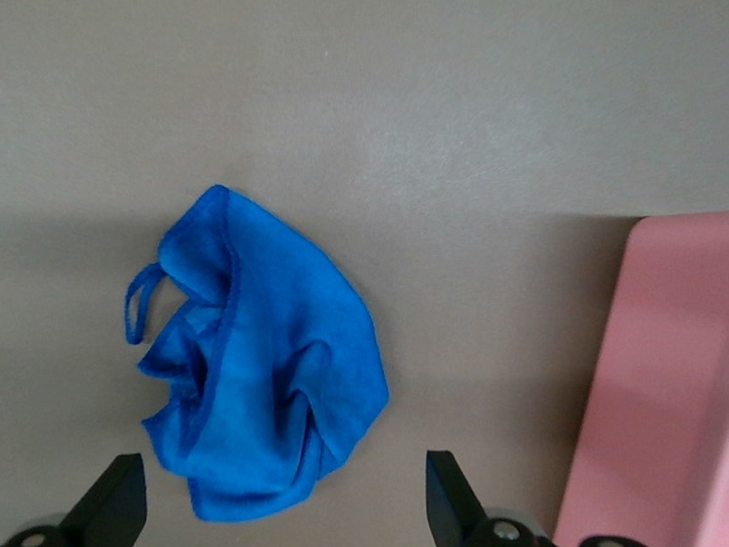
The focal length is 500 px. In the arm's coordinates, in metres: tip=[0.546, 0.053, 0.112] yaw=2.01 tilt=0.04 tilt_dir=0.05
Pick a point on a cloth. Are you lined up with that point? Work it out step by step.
Cloth: pixel (268, 357)
Where the gripper would land: (297, 373)
Gap right in the image ≈ -0.015 m
Gap up in the image ≈ 0.009 m
Image right, in the arm's axes = (cos(yaw), sin(yaw)) = (cos(2.01), sin(2.01)) = (-0.425, 0.905)
Image up, in the arm's axes = (-sin(yaw), cos(yaw)) = (-0.905, -0.425)
Move = gap right * image right + gap up * image up = -0.015 * (-0.425, 0.905) + 0.009 * (-0.905, -0.425) = (-0.002, -0.017) m
New position = tip + move = (0.546, 0.053) + (-0.002, -0.017) = (0.544, 0.036) m
Length of the move = sqrt((-0.002)^2 + (-0.017)^2) = 0.017 m
Lined up (within 0.02 m)? 0.017 < 0.02, so yes
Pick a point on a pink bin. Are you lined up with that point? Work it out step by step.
Pink bin: pixel (649, 470)
Where the gripper would land: (297, 373)
Gap right in the image ≈ 0.157 m
Gap up in the image ≈ -0.035 m
Image right, in the arm's axes = (cos(yaw), sin(yaw)) = (cos(2.01), sin(2.01)) = (-0.425, 0.905)
Image up, in the arm's axes = (-sin(yaw), cos(yaw)) = (-0.905, -0.425)
Move = gap right * image right + gap up * image up = 0.157 * (-0.425, 0.905) + (-0.035) * (-0.905, -0.425) = (-0.035, 0.157) m
New position = tip + move = (0.546, 0.053) + (-0.035, 0.157) = (0.511, 0.210) m
Length of the move = sqrt((-0.035)^2 + 0.157^2) = 0.161 m
Lined up (within 0.02 m)? 0.161 >= 0.02, so no
